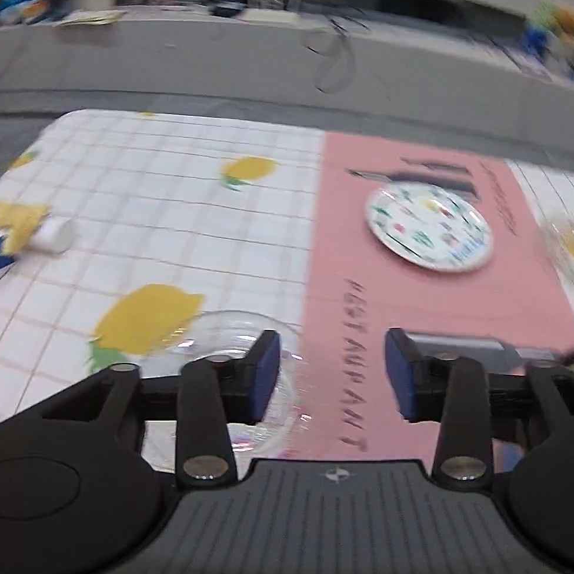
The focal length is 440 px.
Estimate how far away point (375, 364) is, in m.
0.343
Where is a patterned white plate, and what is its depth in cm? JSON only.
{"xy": [429, 228], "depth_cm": 47.9}
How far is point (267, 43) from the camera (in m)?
1.377
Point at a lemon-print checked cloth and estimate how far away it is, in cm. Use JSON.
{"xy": [170, 219], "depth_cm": 43.3}
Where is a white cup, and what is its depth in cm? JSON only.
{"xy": [56, 234], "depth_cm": 35.8}
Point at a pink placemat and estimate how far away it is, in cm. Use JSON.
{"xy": [352, 266], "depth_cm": 42.2}
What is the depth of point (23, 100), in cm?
139.9
